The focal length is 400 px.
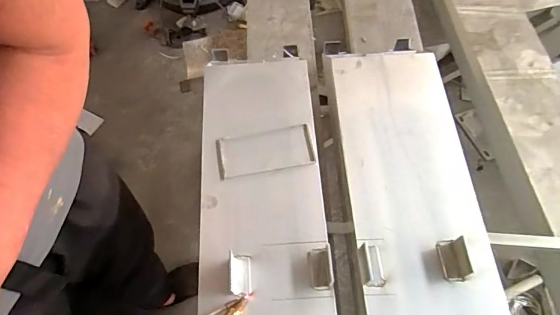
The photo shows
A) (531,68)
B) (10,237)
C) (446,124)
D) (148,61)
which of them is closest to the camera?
(10,237)

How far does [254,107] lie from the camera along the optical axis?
55.7cm

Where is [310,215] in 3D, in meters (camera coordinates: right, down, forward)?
(0.036, 0.070, 0.482)

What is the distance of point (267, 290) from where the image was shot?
17.53 inches

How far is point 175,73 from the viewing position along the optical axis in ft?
5.041

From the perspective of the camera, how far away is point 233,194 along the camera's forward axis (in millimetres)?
496

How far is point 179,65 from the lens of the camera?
5.061 feet

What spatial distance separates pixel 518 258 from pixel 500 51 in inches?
29.48

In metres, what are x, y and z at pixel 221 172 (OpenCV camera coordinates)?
(-0.075, 0.019, 0.508)

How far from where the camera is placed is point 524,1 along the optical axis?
83.1cm

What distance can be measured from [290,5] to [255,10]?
6.7 centimetres

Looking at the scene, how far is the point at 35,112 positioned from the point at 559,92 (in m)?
0.738

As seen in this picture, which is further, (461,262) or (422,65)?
(422,65)

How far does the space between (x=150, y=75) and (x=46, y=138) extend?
4.370ft

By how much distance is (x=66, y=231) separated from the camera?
1.551ft

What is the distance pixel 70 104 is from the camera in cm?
31.5

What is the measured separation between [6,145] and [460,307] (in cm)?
46.0

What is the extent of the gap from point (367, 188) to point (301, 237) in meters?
0.102

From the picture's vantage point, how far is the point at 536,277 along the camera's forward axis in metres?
1.135

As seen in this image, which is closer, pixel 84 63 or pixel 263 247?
pixel 84 63

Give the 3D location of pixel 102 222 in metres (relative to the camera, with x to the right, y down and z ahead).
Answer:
(-0.251, 0.093, 0.557)

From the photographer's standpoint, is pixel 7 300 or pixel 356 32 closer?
pixel 7 300

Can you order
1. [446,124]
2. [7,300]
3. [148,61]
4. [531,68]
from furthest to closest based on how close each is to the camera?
[148,61] > [531,68] > [446,124] > [7,300]
